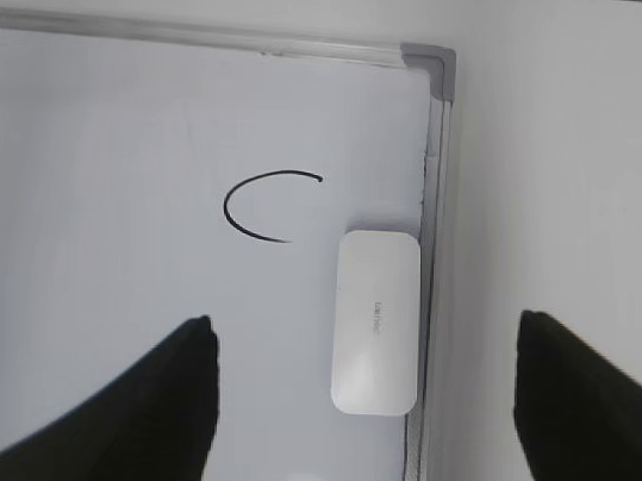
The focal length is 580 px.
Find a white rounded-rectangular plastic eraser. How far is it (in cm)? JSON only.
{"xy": [375, 350], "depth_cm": 44.4}
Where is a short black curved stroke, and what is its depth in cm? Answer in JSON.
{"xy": [282, 172], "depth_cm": 47.4}
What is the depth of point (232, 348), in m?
0.45
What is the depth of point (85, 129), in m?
0.48
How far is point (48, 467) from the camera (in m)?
0.07
